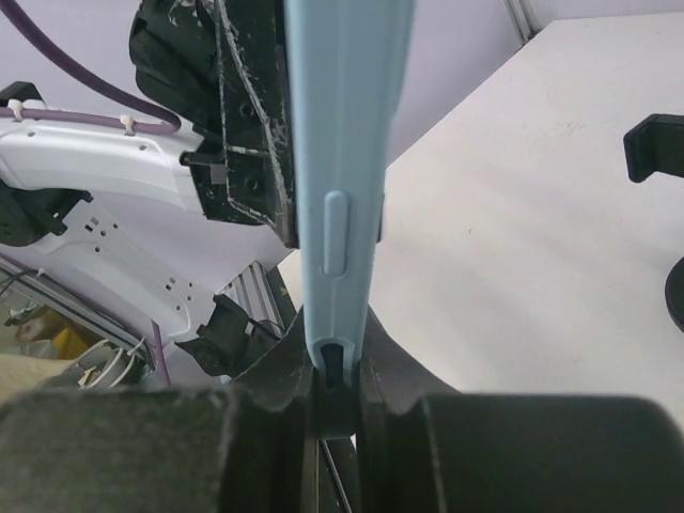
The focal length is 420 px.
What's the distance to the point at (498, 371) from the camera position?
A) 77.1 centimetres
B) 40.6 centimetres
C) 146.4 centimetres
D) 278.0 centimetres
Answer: B
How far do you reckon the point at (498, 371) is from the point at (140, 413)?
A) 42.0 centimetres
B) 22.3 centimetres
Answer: A
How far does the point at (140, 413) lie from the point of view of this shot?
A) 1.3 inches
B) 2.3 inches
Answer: A
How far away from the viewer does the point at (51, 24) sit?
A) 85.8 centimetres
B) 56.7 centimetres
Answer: B
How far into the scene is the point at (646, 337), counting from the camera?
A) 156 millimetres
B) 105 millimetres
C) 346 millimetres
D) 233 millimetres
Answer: C
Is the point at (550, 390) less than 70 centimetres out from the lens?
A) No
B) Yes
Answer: B
